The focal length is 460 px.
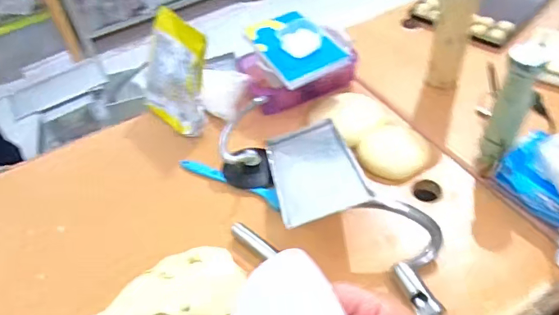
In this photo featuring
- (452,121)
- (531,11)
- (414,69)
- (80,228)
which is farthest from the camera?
(531,11)

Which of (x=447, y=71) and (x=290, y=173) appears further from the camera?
(x=447, y=71)

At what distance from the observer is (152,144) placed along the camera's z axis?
89.1cm

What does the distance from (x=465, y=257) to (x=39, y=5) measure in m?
2.124

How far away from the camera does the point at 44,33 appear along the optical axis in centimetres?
217.4

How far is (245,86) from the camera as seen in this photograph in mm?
903

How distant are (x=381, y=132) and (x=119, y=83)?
0.767 meters

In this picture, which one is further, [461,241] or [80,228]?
[80,228]

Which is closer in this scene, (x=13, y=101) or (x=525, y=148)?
(x=525, y=148)

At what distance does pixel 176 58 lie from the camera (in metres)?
0.826

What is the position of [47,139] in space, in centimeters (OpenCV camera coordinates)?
(-64.8, -5.1, 128.3)

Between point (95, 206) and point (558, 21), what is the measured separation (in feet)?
3.490

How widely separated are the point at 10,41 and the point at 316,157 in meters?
1.926

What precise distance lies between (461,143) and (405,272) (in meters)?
0.309

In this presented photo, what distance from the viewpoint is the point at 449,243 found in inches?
27.19

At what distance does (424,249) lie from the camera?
638 millimetres

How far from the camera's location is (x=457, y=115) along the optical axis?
2.855 ft

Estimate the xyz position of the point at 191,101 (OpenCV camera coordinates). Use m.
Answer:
(-0.159, -0.102, 0.831)

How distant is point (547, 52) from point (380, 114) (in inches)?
16.38

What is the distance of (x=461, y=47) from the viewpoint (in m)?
0.864

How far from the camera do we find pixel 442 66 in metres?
0.886

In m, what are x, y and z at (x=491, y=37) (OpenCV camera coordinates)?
(0.456, -0.258, 0.988)

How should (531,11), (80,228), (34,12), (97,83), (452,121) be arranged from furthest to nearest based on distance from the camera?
(34,12)
(97,83)
(531,11)
(452,121)
(80,228)
